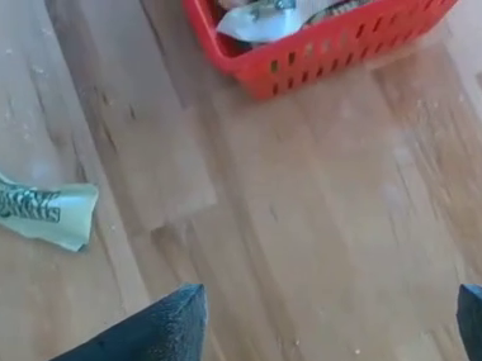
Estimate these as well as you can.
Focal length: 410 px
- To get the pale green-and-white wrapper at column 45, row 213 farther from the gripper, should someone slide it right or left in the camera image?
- Left.
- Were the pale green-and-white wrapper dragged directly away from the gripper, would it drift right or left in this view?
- Left.
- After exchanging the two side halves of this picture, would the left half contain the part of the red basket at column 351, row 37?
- Yes.
